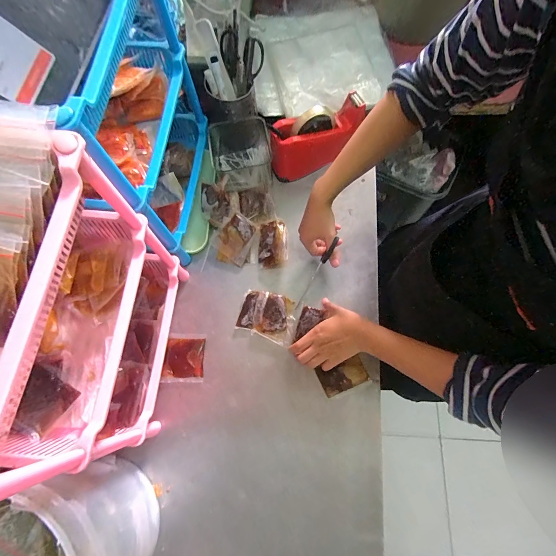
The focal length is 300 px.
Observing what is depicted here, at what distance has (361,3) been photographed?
2.423 feet

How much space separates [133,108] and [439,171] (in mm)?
802

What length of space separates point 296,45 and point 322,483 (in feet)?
2.944

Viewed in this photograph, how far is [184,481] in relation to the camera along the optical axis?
0.473 metres

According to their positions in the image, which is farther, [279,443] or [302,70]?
[302,70]

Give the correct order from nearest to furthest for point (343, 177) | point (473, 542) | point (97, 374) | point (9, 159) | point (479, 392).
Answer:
point (9, 159) < point (479, 392) < point (97, 374) < point (343, 177) < point (473, 542)

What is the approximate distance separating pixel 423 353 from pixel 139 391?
16.89 inches

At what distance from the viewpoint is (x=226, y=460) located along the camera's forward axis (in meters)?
0.490

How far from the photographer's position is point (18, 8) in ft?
1.032

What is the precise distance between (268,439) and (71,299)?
0.374 m

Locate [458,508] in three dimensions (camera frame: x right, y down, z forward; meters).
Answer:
(0.699, 0.894, 1.095)

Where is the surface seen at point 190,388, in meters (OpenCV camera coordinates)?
(-0.154, 0.198, 0.516)

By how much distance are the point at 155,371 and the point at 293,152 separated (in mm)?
501

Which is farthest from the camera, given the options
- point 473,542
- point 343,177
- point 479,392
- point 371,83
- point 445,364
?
point 473,542

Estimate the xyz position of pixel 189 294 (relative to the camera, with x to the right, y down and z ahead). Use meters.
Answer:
(-0.172, 0.034, 0.578)

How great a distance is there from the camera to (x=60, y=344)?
1.261ft

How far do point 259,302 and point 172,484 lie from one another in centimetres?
32.8

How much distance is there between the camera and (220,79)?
582 millimetres

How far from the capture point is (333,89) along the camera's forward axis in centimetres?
64.7

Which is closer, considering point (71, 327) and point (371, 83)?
point (71, 327)

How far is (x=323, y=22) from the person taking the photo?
0.726 metres

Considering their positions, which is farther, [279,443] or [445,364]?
[279,443]

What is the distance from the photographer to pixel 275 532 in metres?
0.458
